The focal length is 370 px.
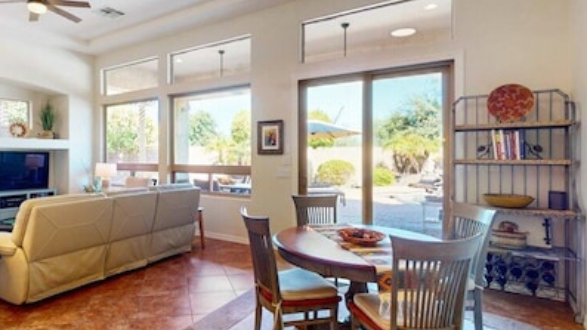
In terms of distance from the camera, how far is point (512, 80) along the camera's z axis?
13.3 feet

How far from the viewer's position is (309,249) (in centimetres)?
252

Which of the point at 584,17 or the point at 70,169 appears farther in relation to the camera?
the point at 70,169

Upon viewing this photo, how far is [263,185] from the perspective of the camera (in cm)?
540

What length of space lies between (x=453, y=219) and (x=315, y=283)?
1392 millimetres

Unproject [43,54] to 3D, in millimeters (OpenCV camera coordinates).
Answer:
(-4696, -2083, 6173)

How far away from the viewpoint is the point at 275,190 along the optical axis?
531 centimetres

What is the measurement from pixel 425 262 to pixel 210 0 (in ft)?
15.1

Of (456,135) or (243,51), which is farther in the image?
(243,51)

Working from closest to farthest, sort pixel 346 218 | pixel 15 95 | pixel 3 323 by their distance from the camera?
pixel 3 323
pixel 346 218
pixel 15 95

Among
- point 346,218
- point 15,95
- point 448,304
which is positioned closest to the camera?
point 448,304

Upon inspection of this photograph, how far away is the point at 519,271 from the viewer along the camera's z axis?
401 centimetres

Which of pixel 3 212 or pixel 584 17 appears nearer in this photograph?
pixel 584 17

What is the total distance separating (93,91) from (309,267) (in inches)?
264

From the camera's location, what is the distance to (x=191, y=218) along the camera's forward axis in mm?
4826

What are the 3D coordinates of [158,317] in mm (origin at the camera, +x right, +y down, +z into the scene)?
(-1159, 1294, 3034)

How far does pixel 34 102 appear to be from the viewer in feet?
21.6

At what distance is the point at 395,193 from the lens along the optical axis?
472 centimetres

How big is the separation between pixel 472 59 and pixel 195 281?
3681 millimetres

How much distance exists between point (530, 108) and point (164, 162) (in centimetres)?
503

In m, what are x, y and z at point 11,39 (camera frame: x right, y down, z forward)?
(-4.94, -2.20, 5.64)

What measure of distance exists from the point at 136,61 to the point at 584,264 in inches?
261

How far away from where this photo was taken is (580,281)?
3.53 metres
